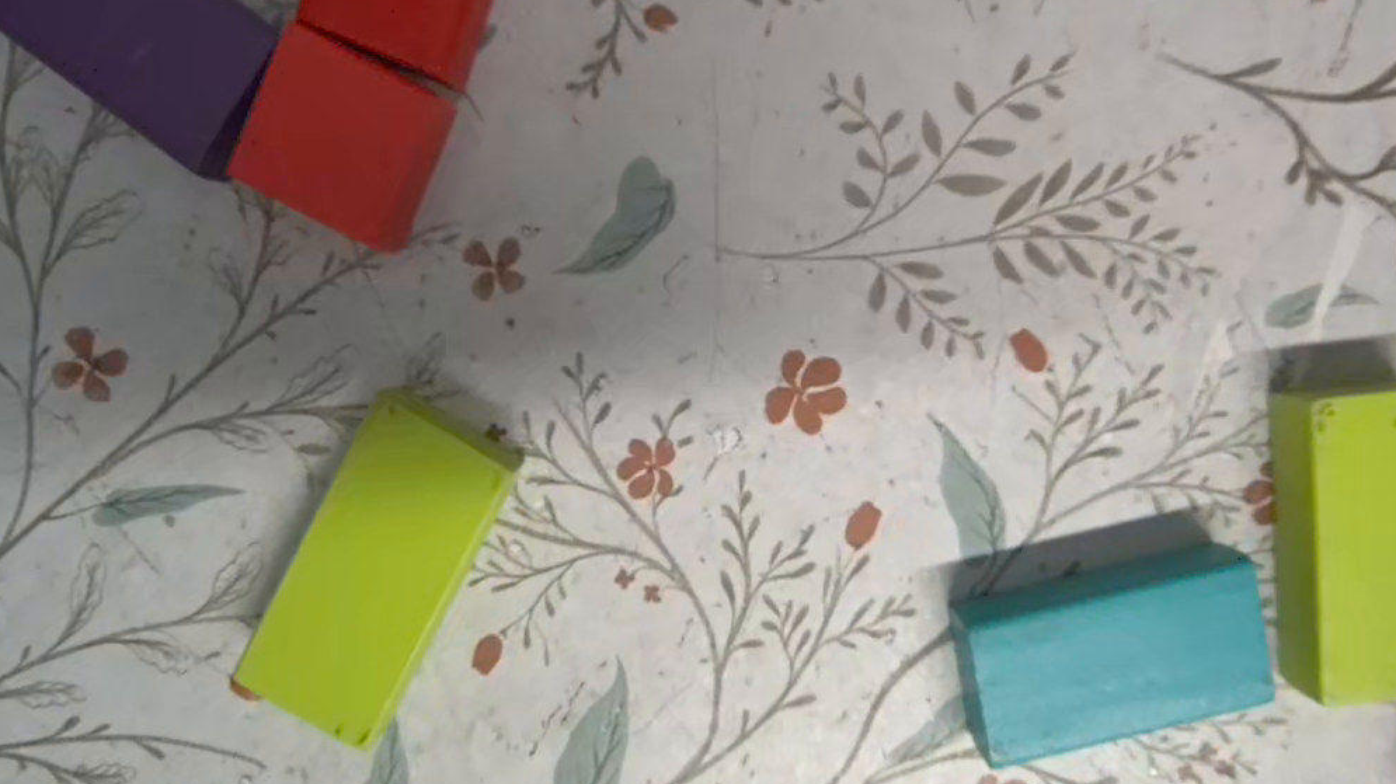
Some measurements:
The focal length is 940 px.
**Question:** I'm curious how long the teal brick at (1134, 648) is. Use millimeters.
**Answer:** About 61 mm.

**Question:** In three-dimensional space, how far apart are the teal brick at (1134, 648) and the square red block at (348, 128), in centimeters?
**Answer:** About 17.8 cm.

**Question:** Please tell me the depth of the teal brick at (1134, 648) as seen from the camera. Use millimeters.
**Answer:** About 189 mm.

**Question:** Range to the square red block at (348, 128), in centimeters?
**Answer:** About 17.3 cm.

